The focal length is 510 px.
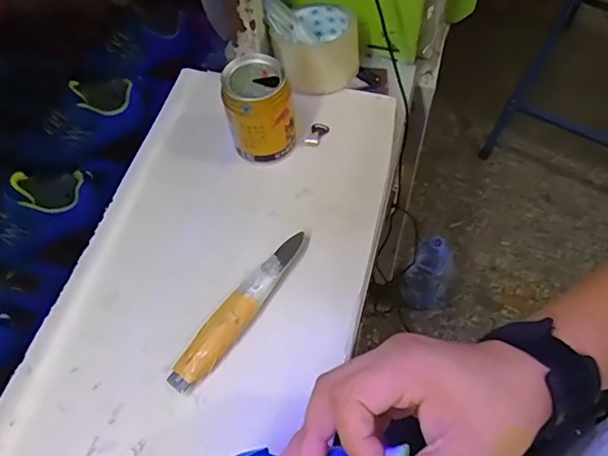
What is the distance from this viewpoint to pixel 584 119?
5.102ft

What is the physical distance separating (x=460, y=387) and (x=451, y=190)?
116.6 cm

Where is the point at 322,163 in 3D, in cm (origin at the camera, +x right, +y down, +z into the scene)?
(1.9, -6.6, 52.1)

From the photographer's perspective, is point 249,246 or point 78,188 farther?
point 78,188

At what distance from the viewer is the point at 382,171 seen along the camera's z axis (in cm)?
51.7

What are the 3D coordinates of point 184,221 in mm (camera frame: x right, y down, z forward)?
(-114, -6, 496)

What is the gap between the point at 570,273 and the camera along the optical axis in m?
1.216

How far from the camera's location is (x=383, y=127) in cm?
55.7

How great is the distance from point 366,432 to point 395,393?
2.4 centimetres

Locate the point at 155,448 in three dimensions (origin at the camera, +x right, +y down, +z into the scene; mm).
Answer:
(-113, 168, 394)

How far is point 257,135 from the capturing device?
0.487 m

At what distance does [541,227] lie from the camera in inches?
50.69

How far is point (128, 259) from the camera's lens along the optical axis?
1.561ft

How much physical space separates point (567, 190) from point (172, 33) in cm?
109.2

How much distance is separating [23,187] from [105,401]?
0.822 feet

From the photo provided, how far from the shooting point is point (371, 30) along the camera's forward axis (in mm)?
589

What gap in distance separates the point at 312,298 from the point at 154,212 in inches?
6.92

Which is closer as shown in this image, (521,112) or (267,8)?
(267,8)

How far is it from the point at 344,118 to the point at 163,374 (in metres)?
0.316

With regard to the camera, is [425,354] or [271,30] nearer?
[425,354]

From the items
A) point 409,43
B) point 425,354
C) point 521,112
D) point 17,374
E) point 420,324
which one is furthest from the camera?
point 521,112

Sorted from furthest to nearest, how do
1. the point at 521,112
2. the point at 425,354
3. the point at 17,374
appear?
the point at 521,112
the point at 17,374
the point at 425,354

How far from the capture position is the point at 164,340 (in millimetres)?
439
